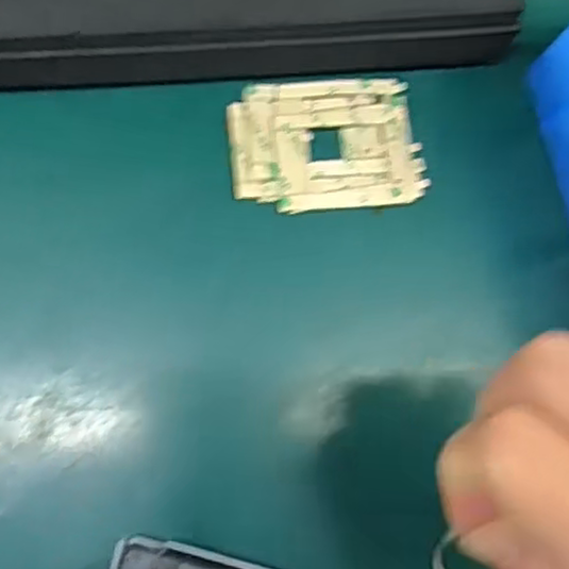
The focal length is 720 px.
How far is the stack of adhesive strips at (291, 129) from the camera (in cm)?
28.5
